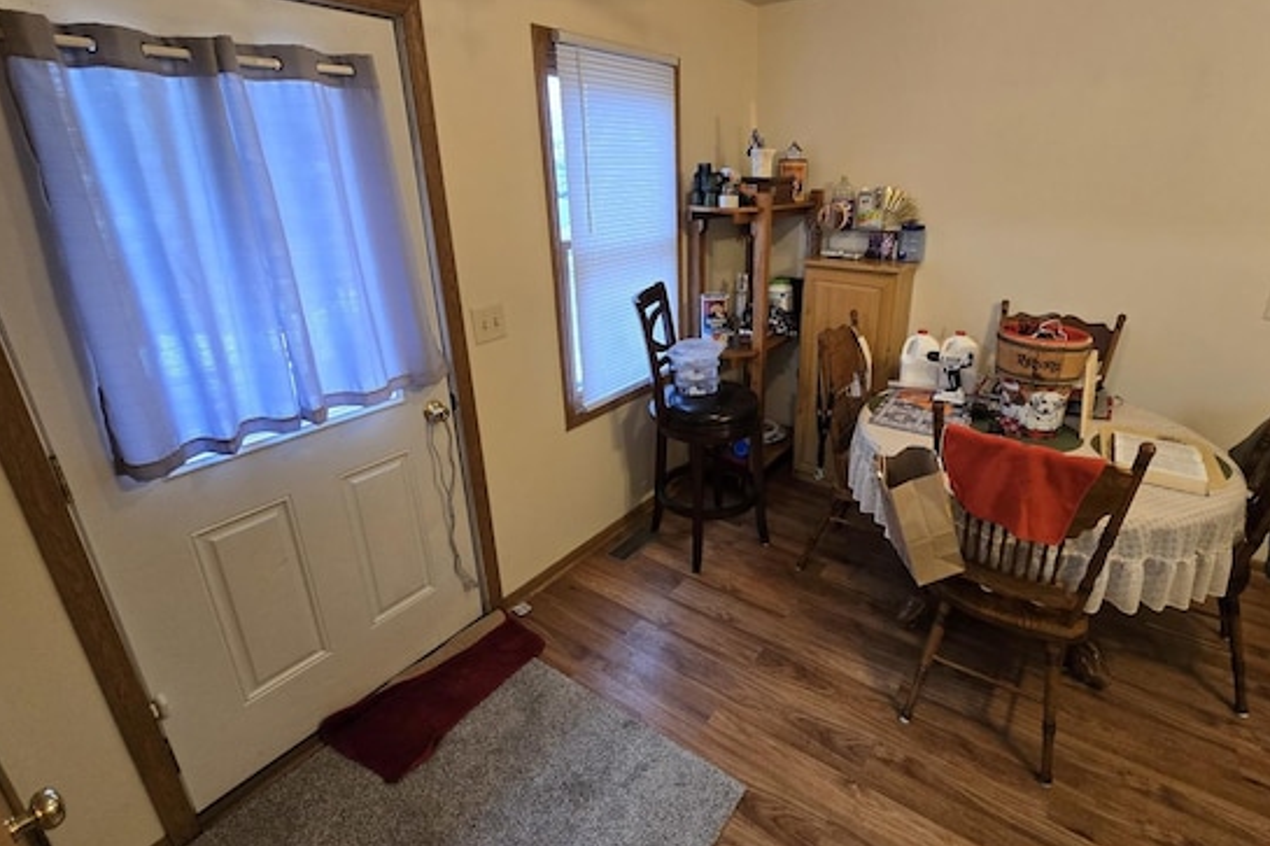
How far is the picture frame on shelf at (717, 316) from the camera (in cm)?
280.1
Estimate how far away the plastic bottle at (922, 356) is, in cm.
232.2
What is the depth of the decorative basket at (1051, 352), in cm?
181.6
